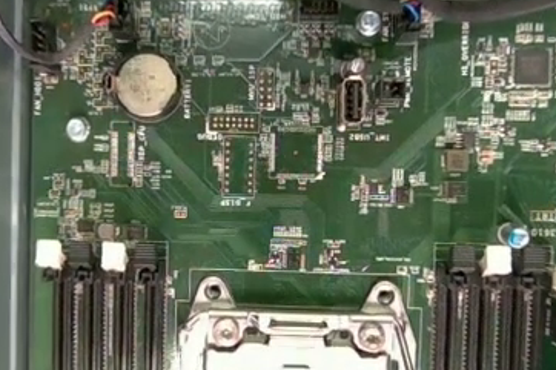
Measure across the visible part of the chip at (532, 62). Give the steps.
Actual size: about 1.3 cm
Endpoints: (532, 46), (532, 86)
Apparent size = 86 - 46 = 40 px
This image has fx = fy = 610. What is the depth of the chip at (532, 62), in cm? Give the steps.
Depth = focal length * actual size / apparent size = 610 * 1.3 / 40 = 19.8 cm
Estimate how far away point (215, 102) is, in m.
0.198
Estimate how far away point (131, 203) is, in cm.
20.1
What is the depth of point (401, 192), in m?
0.195
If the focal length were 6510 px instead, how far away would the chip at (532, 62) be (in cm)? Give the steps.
Depth = focal length * actual size / apparent size = 6510 * 1.3 / 40 = 211.6 cm
